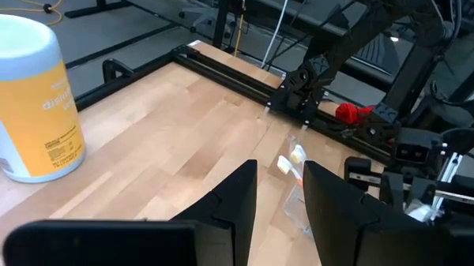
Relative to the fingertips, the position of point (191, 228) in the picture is lower.
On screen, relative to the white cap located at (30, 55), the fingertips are lower.
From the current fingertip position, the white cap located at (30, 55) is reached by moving 257 millimeters to the left, 34 millimeters up and 190 millimeters forward.
